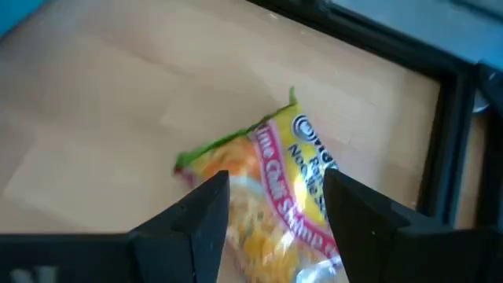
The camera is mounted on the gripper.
**Question:** Starting from the current fingertip position, how should the arm move in the gripper frame to reach the black frame rail near <440, 103>?
**Answer:** Right: 16.6 cm / up: 0.5 cm / forward: 14.1 cm

